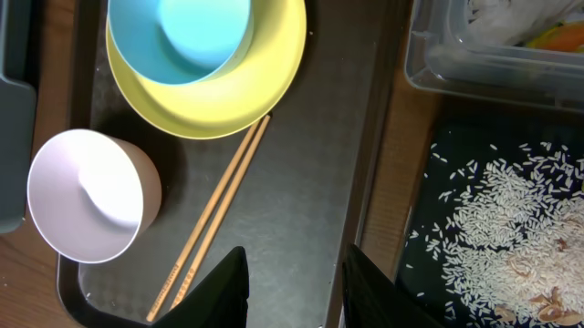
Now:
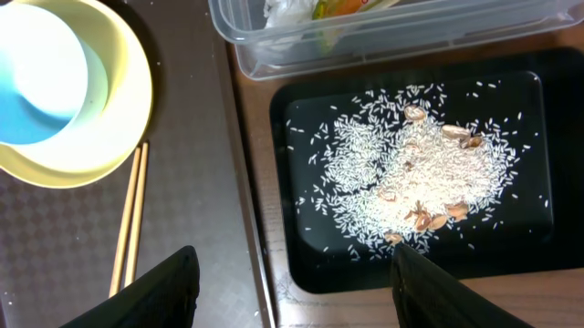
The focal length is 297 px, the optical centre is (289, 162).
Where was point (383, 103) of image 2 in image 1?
[558, 162]
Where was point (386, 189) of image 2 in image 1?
[520, 260]
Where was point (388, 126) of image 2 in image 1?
[552, 190]
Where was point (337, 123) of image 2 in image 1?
[490, 166]
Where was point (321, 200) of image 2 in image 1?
[436, 243]
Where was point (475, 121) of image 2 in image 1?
out of view
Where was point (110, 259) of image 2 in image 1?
[192, 219]
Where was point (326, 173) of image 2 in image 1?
[454, 216]
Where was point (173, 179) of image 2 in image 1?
[284, 162]
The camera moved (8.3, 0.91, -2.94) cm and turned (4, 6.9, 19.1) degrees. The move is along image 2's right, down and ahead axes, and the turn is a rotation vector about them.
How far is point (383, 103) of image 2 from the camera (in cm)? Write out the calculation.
Same point in image 1: (558, 162)
Lens distortion: small
Corrected for the turn = (558, 162) rotated by (-4, -6.9, -19.1) degrees = (488, 107)
Shift in x = 488 − 383 = 105 px
Pixels from centre = 488 − 289 = 199 px
Depth = (focal length × move right − pixels from centre × move ahead) ÷ shift = (297 × 8.3 − 199 × (-2.94)) ÷ 105 = (2465.1 − (-585.06)) ÷ 105 = 3050.16 ÷ 105 = 29.0 cm
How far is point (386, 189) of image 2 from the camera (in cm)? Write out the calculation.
Same point in image 1: (520, 260)
Lens distortion: small
Corrected for the turn = (520, 260) rotated by (-4, -6.9, -19.1) degrees = (491, 203)
Shift in x = 491 − 386 = 105 px
Pixels from centre = 491 − 289 = 202 px
Depth = (focal length × move right − pixels from centre × move ahead) ÷ shift = (297 × 8.3 − 202 × (-2.94)) ÷ 105 = (2465.1 − (-593.88)) ÷ 105 = 3058.98 ÷ 105 = 29.1 cm
